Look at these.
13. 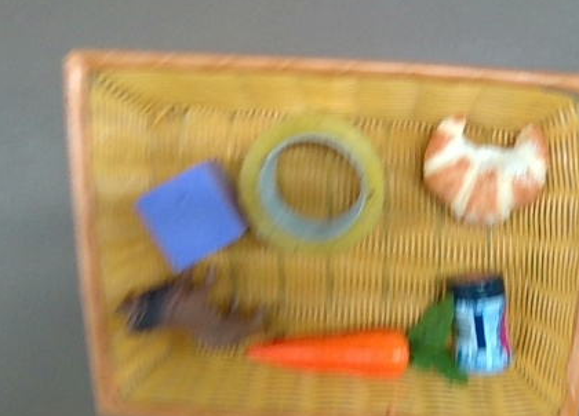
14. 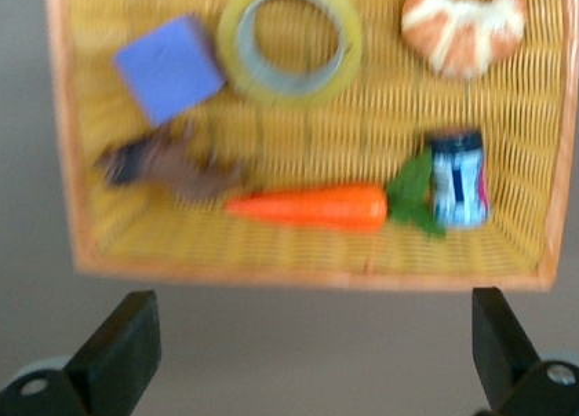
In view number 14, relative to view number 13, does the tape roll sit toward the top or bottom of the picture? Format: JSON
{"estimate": "top"}

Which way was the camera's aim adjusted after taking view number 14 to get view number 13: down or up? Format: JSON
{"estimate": "up"}

